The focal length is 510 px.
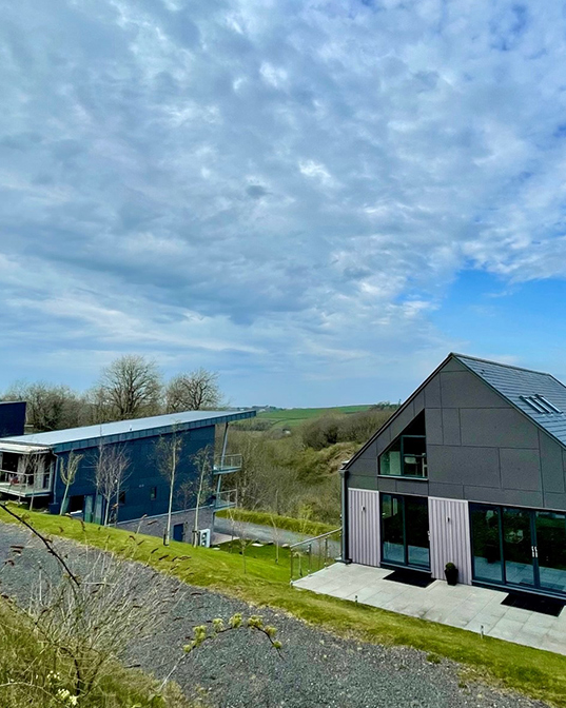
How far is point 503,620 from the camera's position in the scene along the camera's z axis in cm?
1227

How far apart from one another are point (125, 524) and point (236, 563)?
10806mm

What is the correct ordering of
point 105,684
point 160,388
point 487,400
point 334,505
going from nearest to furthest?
point 105,684
point 487,400
point 334,505
point 160,388

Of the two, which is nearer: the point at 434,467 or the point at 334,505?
the point at 434,467

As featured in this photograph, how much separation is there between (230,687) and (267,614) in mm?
2944

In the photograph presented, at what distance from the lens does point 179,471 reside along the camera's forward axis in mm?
28951

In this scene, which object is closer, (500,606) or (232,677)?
(232,677)

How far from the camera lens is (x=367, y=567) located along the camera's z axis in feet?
55.0

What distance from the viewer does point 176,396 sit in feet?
177

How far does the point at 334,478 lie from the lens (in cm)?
4195

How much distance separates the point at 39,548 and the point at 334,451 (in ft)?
113

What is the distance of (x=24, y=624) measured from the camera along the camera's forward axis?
6572mm

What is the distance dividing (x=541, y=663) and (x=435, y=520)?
19.1 ft

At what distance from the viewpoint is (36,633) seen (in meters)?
6.37

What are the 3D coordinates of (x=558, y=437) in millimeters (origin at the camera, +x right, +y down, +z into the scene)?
(7455, 2274, 13267)

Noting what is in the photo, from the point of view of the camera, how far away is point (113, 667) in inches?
272

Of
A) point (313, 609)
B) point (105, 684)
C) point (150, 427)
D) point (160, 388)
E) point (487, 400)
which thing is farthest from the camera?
point (160, 388)

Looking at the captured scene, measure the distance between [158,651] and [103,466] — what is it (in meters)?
17.3

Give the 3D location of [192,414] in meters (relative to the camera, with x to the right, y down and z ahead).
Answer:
(-5.13, 3.48, 31.19)

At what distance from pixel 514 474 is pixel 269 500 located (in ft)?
91.0

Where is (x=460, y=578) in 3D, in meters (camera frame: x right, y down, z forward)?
(5.14, 6.42, 14.77)

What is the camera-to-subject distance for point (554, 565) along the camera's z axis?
13.2m

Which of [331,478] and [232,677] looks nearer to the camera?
[232,677]
